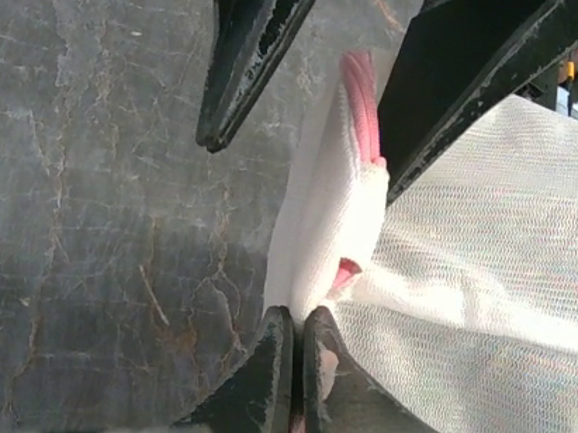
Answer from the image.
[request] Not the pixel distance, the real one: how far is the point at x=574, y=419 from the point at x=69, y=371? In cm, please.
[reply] I get 21.3 cm.
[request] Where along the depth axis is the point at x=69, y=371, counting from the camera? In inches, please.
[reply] 10.9 in from the camera.
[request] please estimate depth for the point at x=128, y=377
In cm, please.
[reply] Around 28.7 cm.
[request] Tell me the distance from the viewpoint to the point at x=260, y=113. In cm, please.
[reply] About 37.8 cm from the camera.
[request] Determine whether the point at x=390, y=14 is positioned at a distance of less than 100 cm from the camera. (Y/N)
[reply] Y.
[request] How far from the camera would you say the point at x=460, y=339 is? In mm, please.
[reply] Somewhere near 162 mm.
